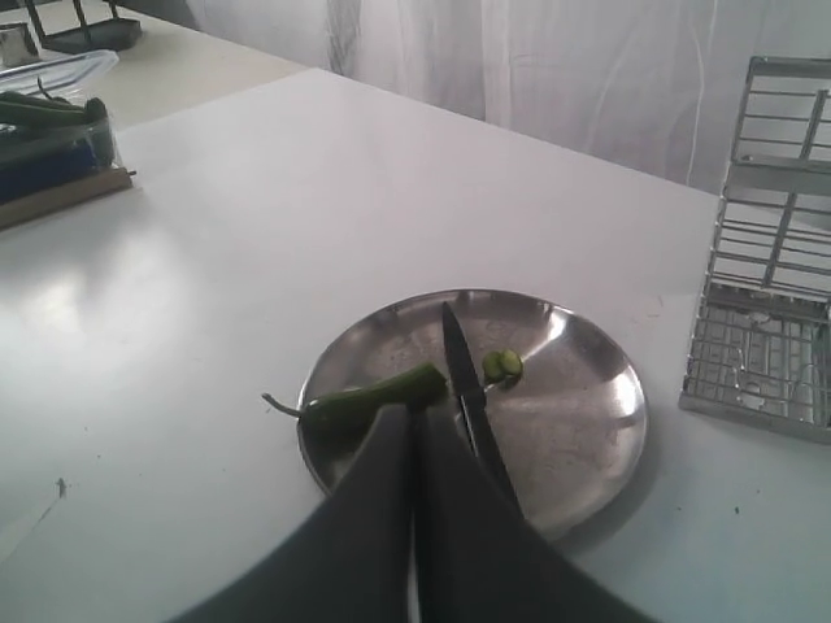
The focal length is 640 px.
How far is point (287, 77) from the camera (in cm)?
126.7
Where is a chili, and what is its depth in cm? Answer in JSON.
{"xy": [372, 396], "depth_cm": 46.9}
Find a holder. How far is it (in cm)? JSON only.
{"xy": [771, 297], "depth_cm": 55.3}
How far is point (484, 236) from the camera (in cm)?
68.7
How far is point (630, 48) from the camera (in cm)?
88.3
